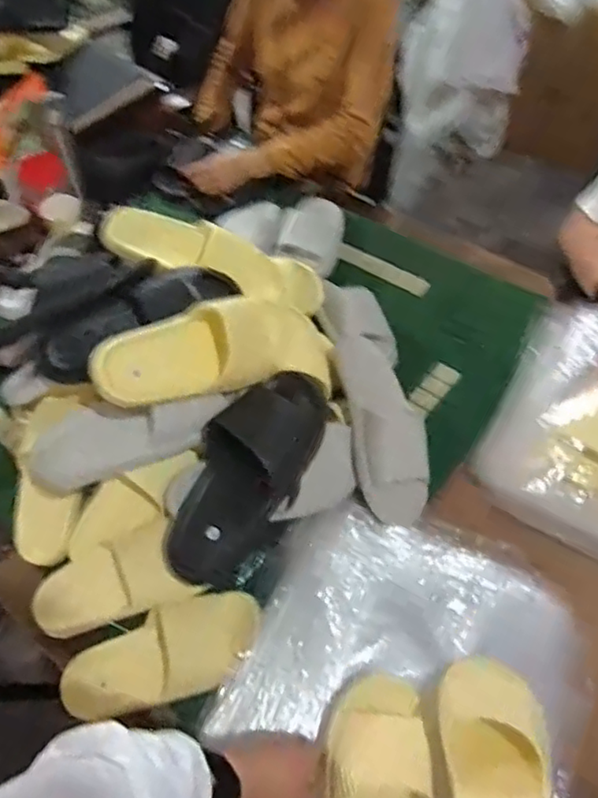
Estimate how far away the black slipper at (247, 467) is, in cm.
75.3
